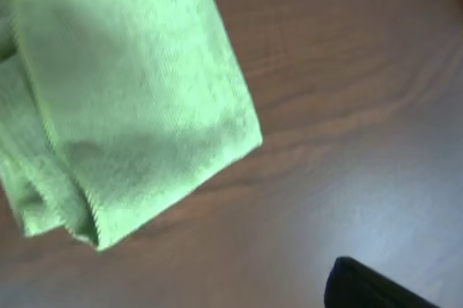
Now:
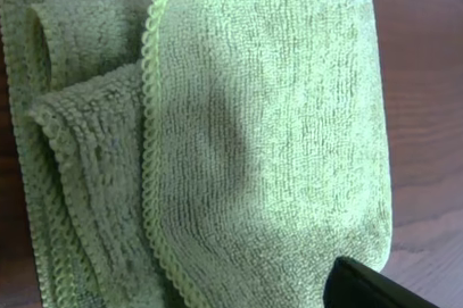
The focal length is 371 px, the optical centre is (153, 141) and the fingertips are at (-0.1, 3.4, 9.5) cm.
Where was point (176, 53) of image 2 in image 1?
[42, 42]
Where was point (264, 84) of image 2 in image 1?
[112, 45]
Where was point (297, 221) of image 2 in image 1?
[163, 126]
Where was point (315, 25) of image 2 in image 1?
[140, 1]
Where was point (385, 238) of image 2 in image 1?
[242, 130]
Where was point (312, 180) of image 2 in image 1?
[170, 99]
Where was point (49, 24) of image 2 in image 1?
out of view
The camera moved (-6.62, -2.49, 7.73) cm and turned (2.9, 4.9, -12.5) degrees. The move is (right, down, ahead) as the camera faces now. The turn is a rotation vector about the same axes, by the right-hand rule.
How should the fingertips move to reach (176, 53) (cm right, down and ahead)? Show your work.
Same point in image 1: (42, 42)
Lens distortion: small
Corrected for the turn = (42, 42) rotated by (-2.9, -4.9, 12.5) degrees = (31, 34)
Parallax in x = 31 − 176 = -145 px
Pixels from centre = 31 − 153 = -122 px
Depth = (focal length × move right − pixels from centre × move ahead) / parallax = (371 × (-6.62) − (-122) × 7.73) / (-145) = (-2456.02 − (-943.06)) / (-145) = -1512.96 / (-145) = 10.4 cm
Right of the camera = (x − centre x) × depth / focal length = (176 − 153) × 10.4 / 371 = 0.6 cm
Down from the camera = (y − centre y) × depth / focal length = (53 − 141) × 10.4 / 371 = -2.5 cm
From the fingertips = (right, down, depth) − fingertips = (0.6, -2.5, 10.4) − (-0.1, 3.4, 9.5) = (0.7, -5.9, 0.9) cm
Would the fingertips close on that exact spot? no
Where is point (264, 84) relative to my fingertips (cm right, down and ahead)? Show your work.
Same point in image 1: (112, 45)
Lens distortion: small
Corrected for the turn = (112, 45) rotated by (-2.9, -4.9, 12.5) degrees = (100, 54)
Parallax in x = 100 − 264 = -164 px
Pixels from centre = 100 − 153 = -53 px
Depth = (focal length × move right − pixels from centre × move ahead) / parallax = (371 × (-6.62) − (-53) × 7.73) / (-164) = (-2456.02 − (-409.69)) / (-164) = -2046.33 / (-164) = 12.5 cm
Right of the camera = (x − centre x) × depth / focal length = (264 − 153) × 12.5 / 371 = 3.7 cm
Down from the camera = (y − centre y) × depth / focal length = (84 − 141) × 12.5 / 371 = -1.9 cm
From the fingertips = (right, down, depth) − fingertips = (3.7, -1.9, 12.5) − (-0.1, 3.4, 9.5) = (3.8, -5.3, 3.0) cm
Would the fingertips close on that exact spot? no
